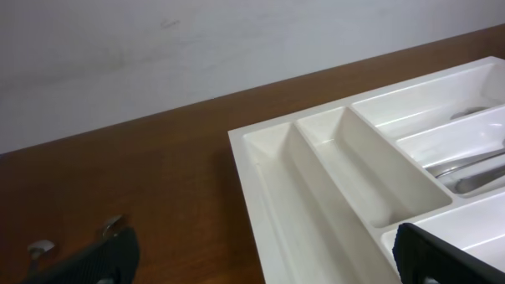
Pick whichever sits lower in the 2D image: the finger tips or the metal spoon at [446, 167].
the finger tips
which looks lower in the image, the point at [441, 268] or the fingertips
the point at [441, 268]
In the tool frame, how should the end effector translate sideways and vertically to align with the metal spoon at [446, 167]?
right 211 mm, down 94 mm
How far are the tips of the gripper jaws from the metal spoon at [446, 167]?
307 mm
